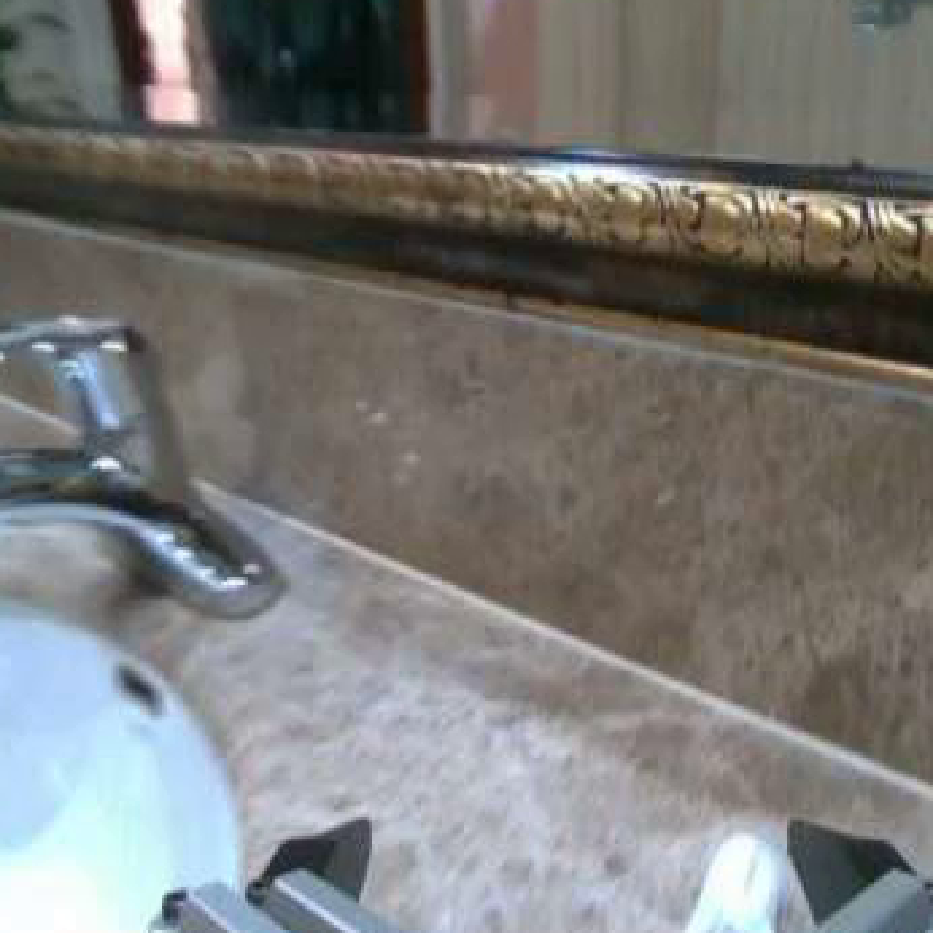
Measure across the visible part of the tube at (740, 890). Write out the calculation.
True size: about 3.1 cm
Edges: (705, 879), (787, 906)
Size in the image = sqrt((787 - 705)^2 + (906 - 879)^2) = 86 px
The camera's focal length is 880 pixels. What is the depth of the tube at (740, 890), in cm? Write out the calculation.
Distance = focal length * true size / size in the image = 880 * 3.1 / 86 = 31.7 cm
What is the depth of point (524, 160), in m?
0.377
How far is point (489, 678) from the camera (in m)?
0.429
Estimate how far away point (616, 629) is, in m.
0.428
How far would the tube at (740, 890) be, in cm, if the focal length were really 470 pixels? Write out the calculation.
Distance = focal length * true size / size in the image = 470 * 3.1 / 86 = 16.9 cm
